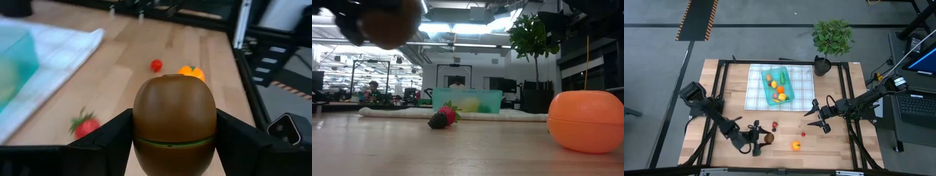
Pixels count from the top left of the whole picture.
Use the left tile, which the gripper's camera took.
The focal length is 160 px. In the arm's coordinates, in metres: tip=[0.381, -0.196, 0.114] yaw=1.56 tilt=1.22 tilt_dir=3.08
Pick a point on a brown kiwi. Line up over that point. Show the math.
Brown kiwi: pixel (175, 122)
Where the gripper would land: (172, 117)
Offset right in the picture ≈ -0.005 m
Offset up in the picture ≈ -0.022 m
Picture right, in the arm's axes = (cos(yaw), sin(yaw)) = (cos(1.56), sin(1.56)) = (0.011, 1.000)
Picture up, in the arm's axes = (-sin(yaw), cos(yaw)) = (-1.000, 0.011)
Move = offset right × picture right + offset up × picture up = -0.005 × (0.011, 1.000) + (-0.022) × (-1.000, 0.011) = (0.022, -0.005) m
New position = tip + move = (0.381, -0.196) + (0.022, -0.005) = (0.403, -0.201) m
Distance to move = √(0.022² + (-0.005)²) = 0.023 m
Already lined up (within 0.02 m)? 0.023 ≥ 0.02, so no
